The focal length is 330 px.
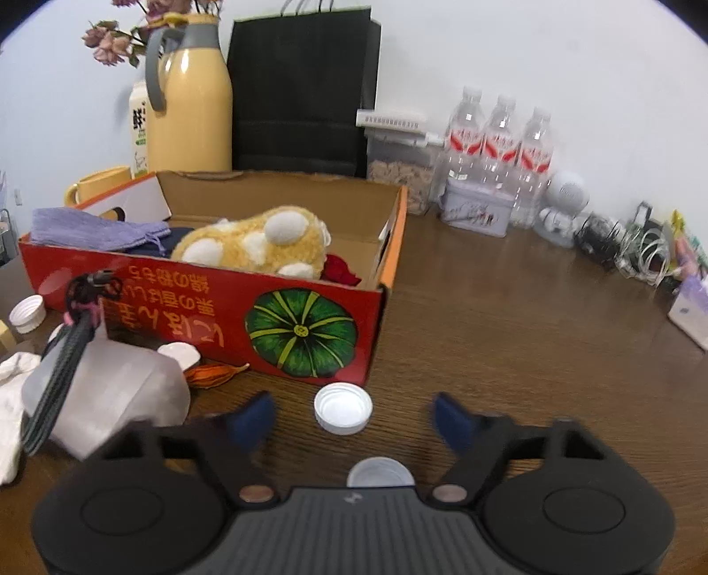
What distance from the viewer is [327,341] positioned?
6.48 inches

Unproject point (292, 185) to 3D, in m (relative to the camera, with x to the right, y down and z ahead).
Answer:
(-0.070, -0.149, 0.343)

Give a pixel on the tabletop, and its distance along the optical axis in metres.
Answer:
[509, 336], 0.251 metres

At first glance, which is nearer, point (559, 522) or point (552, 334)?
point (559, 522)

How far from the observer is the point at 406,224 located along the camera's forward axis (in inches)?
17.36

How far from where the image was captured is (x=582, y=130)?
0.424 metres

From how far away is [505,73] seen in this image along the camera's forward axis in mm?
411

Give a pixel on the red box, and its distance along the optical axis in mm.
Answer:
(213,305), 164 mm

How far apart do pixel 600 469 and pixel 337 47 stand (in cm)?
54.4

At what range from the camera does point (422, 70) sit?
0.448 meters

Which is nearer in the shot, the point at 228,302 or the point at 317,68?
the point at 228,302

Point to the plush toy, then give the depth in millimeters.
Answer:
(255, 243), 179 millimeters

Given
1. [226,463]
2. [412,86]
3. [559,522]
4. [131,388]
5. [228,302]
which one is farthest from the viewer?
[412,86]

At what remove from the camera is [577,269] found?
40.9cm

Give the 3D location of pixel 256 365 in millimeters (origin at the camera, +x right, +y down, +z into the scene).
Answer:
(-58, 27, 187)

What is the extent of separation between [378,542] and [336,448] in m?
0.118

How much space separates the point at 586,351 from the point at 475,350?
0.123 metres

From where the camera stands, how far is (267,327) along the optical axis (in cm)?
16.6

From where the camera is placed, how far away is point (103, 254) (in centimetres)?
15.5

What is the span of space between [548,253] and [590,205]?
21.2 cm

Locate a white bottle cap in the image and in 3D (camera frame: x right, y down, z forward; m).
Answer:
(343,408), at (-0.006, 0.046, 0.166)
